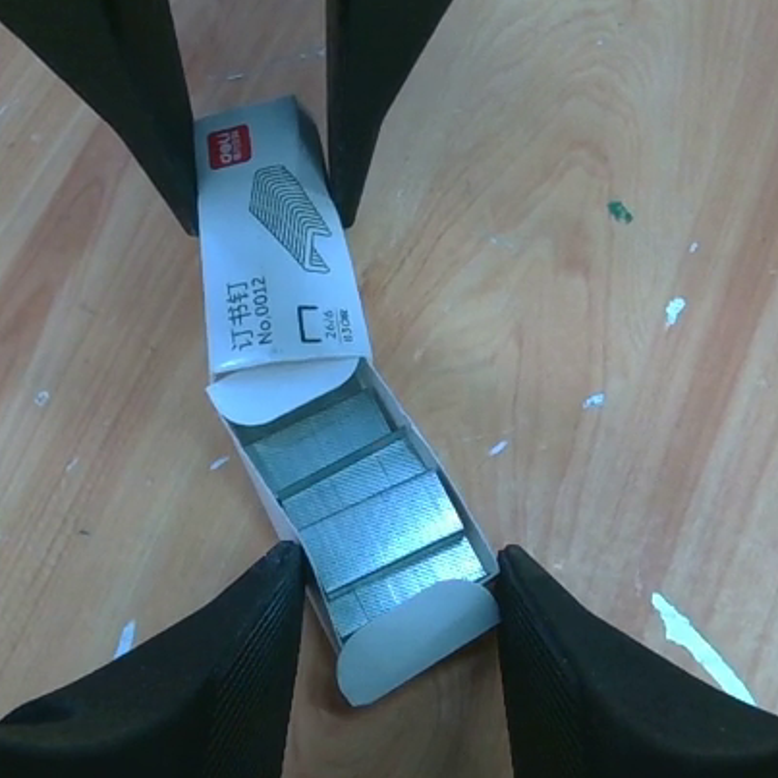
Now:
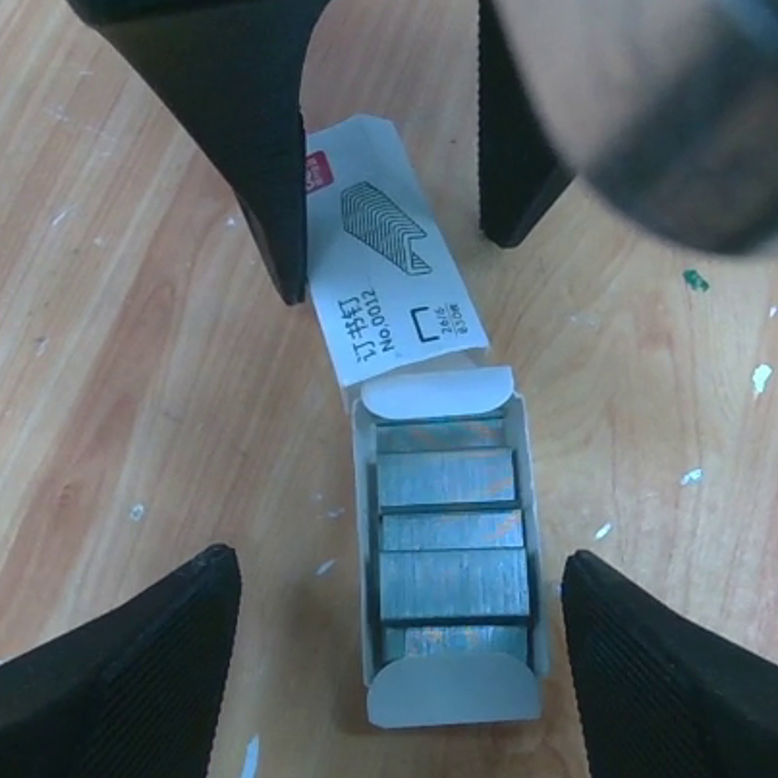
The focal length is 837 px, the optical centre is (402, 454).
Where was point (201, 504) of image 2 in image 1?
[106, 394]
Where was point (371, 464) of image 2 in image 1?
moved
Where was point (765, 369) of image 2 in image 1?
[679, 302]
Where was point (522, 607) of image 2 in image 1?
moved
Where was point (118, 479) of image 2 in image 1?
[27, 365]
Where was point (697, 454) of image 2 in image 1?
[602, 379]
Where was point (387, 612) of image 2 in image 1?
moved
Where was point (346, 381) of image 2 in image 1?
moved
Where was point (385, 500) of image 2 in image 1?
moved
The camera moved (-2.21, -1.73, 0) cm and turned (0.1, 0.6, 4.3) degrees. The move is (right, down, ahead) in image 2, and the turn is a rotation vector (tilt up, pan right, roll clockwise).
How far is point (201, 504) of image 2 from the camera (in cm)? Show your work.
Match in image 1: (106, 394)
Lens distortion: small
Corrected for the turn = (106, 394) rotated by (-0.1, -0.6, -4.3) degrees = (93, 418)
Parallax in x = 93 - 201 = -108 px
Pixels from centre = 93 - 402 = -309 px
Depth = (focal length × move right - pixels from centre × move ahead) / parallax = (837 × (-2.21) - (-309) × 0) / (-108) = (-1849.77 - 0) / (-108) = -1849.77 / (-108) = 17.1 cm
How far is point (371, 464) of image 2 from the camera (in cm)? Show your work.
Match in image 1: it moved, so can't triangulate
Depth by eye ≈ 15.4 cm
